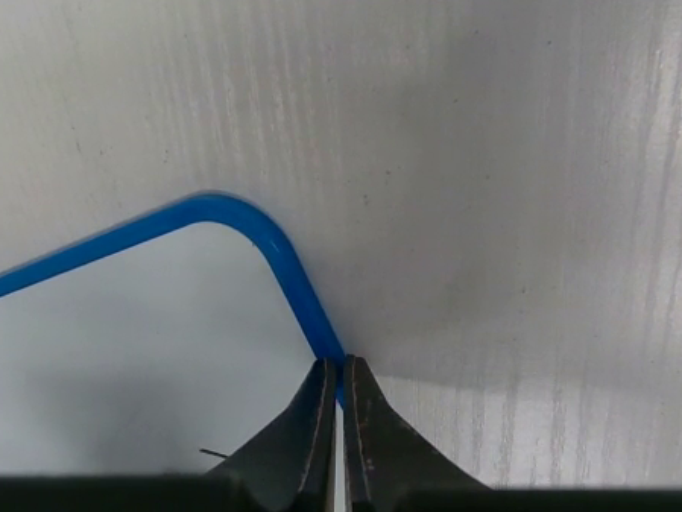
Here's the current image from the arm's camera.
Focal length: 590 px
<question>Where along the depth axis is the spot at [395, 148], counting from the camera in meters? A rough figure will do. Format: JSON</question>
<answer>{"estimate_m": 0.13}</answer>
<question>what is distance of the spot at [585, 135] to the camera
(Unit: meters) A rough figure will do. Format: JSON</question>
<answer>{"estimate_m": 0.11}</answer>
<question>Checking: how far is the spot at [53, 377] from my camera right now in meters? A rough figure will do. Format: JSON</question>
<answer>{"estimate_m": 0.19}</answer>
<question>Quick one: depth of the spot at [614, 2] in meters? A rough figure will do. Format: JSON</question>
<answer>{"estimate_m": 0.11}</answer>
<question>How much distance lies between the spot at [395, 148] and the spot at [585, 135], point to point in meters? A rough figure will do. Format: JSON</question>
<answer>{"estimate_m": 0.04}</answer>
<question>In terms of distance from the camera, does the spot at [628, 102] exceed the spot at [190, 161]? Format: JSON</question>
<answer>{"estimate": false}</answer>
